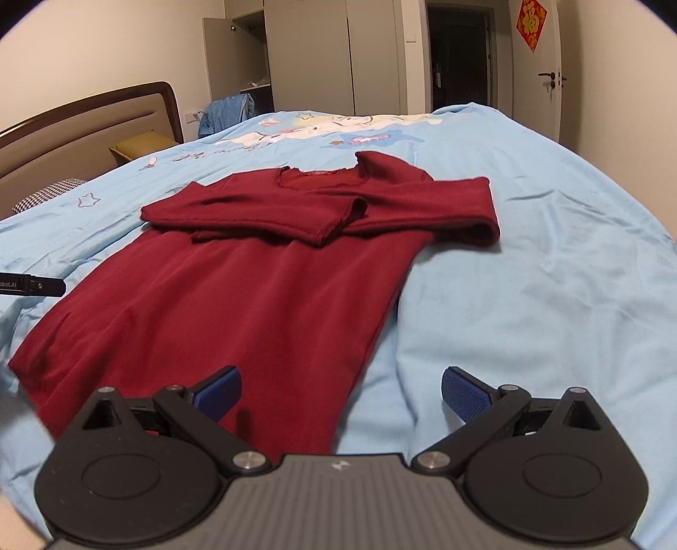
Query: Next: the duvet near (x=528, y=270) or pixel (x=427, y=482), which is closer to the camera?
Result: pixel (x=427, y=482)
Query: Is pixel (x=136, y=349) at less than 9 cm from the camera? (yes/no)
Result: no
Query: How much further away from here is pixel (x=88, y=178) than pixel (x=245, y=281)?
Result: around 105 cm
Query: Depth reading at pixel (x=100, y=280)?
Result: around 28 cm
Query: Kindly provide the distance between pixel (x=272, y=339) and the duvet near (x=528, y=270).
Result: around 22 cm
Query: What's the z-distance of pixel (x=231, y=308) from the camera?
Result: around 23 cm
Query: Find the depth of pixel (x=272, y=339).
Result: around 20 cm
